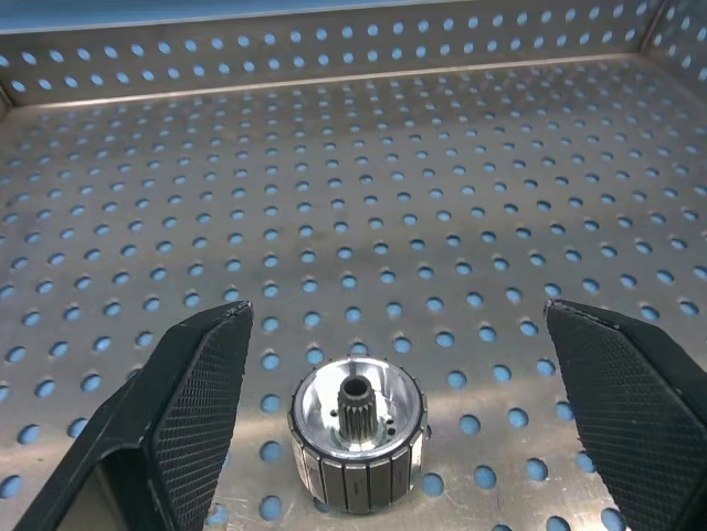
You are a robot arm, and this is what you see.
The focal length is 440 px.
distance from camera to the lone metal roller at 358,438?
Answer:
approximately 5.9 inches
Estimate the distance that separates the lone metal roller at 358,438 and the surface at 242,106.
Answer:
approximately 11.1 inches
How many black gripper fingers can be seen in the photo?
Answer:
Two black gripper fingers can be seen.
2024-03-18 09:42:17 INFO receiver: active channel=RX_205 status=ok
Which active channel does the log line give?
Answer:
The active channel is RX_205.
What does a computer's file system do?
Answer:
It organises how files are stored and found on a drive.
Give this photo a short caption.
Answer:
Metal part on a perforated tray
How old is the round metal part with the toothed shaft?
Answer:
I can't tell its age from a photo.
